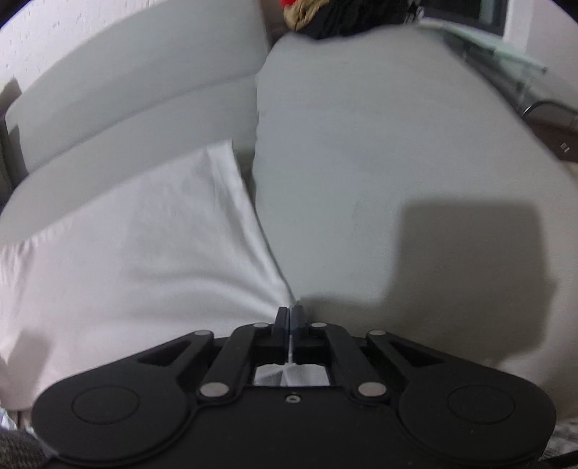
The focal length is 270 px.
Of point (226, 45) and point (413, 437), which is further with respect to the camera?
point (226, 45)

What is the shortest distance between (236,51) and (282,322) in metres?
0.514

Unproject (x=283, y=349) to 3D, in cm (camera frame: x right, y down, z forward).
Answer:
(-0.3, 3.5, 8.7)

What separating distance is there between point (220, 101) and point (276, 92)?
8.9 cm

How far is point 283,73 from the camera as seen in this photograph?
290mm

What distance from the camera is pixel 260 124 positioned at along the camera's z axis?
0.249 m

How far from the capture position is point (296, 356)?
8.7 centimetres

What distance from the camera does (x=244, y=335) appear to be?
3.37 inches

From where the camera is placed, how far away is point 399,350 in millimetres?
76

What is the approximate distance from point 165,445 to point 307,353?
0.059 m

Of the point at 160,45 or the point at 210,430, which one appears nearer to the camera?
the point at 210,430

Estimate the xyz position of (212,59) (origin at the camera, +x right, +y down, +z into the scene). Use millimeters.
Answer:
(-157, -363, 409)

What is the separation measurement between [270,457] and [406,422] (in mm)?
28

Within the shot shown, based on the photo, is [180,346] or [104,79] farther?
[104,79]

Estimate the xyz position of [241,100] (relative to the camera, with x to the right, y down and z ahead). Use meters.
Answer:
(-0.065, -0.184, 0.298)

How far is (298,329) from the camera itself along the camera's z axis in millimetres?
94

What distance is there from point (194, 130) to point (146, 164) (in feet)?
0.217

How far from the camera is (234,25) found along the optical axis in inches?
14.68

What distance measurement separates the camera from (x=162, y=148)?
0.850 ft

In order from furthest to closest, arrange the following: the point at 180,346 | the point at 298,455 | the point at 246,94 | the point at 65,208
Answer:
the point at 246,94 → the point at 65,208 → the point at 180,346 → the point at 298,455

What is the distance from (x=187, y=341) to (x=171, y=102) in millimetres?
406

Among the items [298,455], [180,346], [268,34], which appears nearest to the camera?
[298,455]

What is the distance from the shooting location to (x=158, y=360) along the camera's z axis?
2.69 inches
